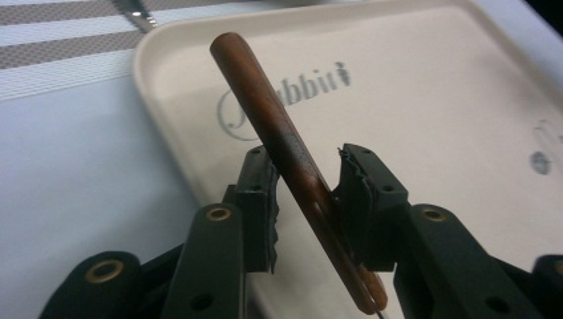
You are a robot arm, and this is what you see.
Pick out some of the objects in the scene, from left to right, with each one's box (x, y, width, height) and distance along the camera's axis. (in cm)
- striped placemat: [0, 0, 339, 101], 12.4 cm
- beige tray: [134, 0, 429, 319], 22.9 cm

